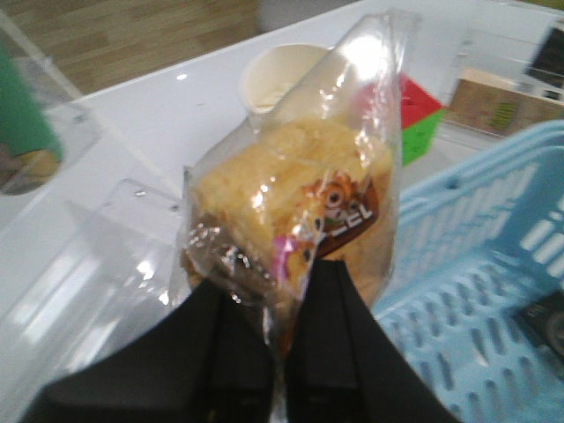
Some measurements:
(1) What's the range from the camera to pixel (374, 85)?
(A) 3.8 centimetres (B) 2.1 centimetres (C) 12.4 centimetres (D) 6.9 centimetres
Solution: (C) 12.4 centimetres
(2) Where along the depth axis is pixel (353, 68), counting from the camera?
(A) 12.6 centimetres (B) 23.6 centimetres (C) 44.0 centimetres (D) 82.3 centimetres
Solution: (A) 12.6 centimetres
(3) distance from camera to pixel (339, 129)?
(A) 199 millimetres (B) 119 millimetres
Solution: (B) 119 millimetres
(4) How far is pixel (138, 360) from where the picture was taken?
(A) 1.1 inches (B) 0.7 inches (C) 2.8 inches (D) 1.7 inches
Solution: (C) 2.8 inches
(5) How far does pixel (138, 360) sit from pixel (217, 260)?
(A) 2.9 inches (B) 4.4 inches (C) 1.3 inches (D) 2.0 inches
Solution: (C) 1.3 inches
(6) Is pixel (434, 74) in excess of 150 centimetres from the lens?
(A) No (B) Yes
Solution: (A) No
